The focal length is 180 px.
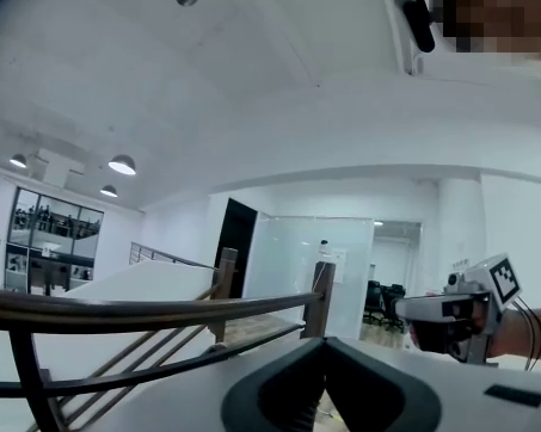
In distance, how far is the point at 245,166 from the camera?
253.4 cm

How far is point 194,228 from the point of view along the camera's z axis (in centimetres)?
351.4

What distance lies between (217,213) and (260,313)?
9.705 feet

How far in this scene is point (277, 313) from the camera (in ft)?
12.139

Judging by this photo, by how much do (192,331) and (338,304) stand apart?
99.66 inches

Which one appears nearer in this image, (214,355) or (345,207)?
(214,355)

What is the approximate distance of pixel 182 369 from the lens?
0.483m

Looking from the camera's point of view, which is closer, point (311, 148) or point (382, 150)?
point (382, 150)

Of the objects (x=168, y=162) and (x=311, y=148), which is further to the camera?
(x=168, y=162)

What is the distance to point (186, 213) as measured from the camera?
154.08 inches

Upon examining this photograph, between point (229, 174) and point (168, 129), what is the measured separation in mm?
2433

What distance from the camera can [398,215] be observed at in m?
2.837

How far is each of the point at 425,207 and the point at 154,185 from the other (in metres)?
6.417

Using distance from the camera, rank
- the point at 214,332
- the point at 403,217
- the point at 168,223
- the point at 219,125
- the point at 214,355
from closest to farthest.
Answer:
1. the point at 214,355
2. the point at 214,332
3. the point at 403,217
4. the point at 219,125
5. the point at 168,223

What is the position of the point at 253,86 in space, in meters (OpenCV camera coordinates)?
(-0.339, -2.011, 2.656)

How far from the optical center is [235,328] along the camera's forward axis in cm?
283.2

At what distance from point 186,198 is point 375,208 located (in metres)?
3.871

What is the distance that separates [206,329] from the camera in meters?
2.104

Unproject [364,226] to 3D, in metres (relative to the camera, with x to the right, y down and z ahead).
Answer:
(1.821, 0.155, 3.200)

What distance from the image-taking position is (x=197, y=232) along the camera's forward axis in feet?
11.106

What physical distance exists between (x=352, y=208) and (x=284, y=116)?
218.2cm

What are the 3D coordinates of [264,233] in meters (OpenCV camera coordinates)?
(-0.160, 0.434, 4.644)

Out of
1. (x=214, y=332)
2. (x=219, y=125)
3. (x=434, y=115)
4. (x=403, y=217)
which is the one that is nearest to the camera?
(x=434, y=115)
